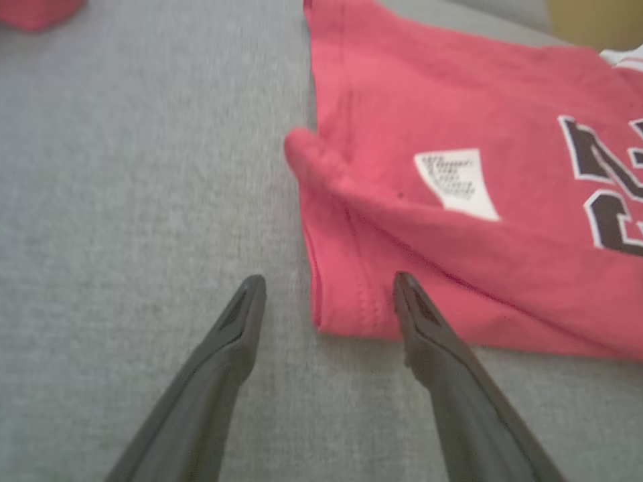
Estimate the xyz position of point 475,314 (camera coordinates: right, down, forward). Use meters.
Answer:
(0.053, 0.026, 0.110)

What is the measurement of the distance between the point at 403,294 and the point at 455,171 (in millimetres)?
58

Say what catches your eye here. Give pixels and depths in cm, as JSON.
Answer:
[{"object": "garment", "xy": [502, 268], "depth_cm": 11.2}]

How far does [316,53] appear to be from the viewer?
17.7cm

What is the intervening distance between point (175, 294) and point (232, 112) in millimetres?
84

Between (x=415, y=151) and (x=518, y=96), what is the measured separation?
0.094 metres

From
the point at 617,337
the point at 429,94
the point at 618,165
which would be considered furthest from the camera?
the point at 618,165

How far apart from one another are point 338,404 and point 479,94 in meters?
0.168

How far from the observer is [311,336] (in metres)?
0.106

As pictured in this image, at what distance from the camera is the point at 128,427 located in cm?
8.5

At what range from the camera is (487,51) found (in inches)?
8.57

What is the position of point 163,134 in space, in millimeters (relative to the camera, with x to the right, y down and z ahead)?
(-62, -42, 130)

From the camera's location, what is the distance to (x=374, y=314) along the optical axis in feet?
0.333

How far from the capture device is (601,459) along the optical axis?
11.1 cm

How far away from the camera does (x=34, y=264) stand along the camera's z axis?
3.83 inches

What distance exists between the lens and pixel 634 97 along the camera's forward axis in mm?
216

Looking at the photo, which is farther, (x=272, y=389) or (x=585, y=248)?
(x=585, y=248)

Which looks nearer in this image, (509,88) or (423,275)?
(423,275)
